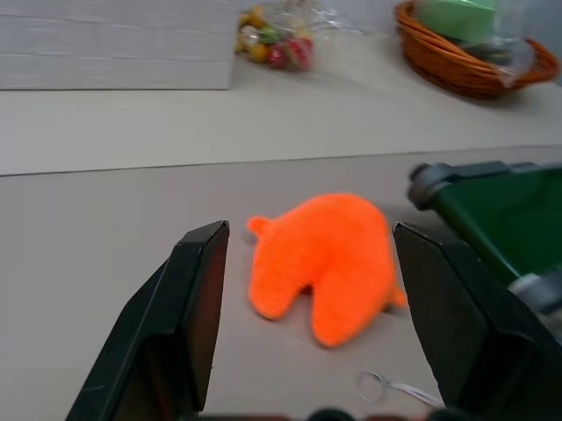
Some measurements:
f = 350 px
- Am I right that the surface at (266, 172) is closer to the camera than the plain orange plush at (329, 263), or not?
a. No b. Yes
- a
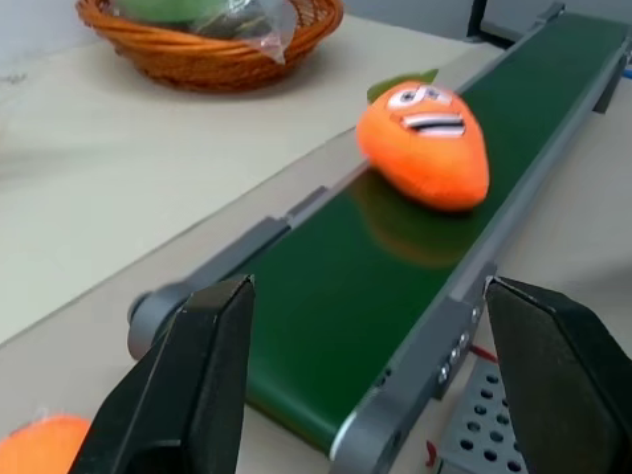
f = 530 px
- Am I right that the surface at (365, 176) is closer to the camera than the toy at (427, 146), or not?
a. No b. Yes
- a
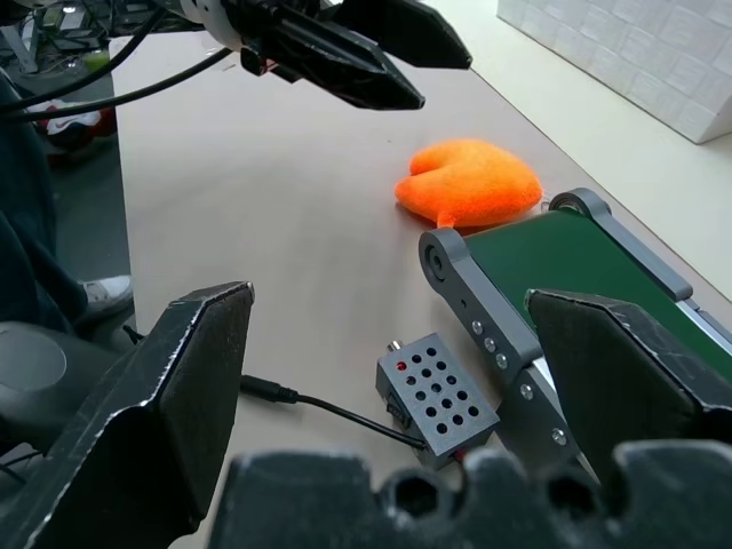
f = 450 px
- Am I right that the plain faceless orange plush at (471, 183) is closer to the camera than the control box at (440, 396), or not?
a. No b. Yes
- a
